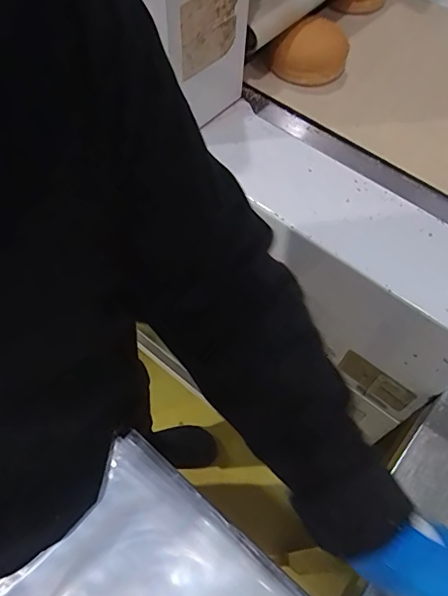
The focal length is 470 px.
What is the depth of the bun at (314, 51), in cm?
64.5
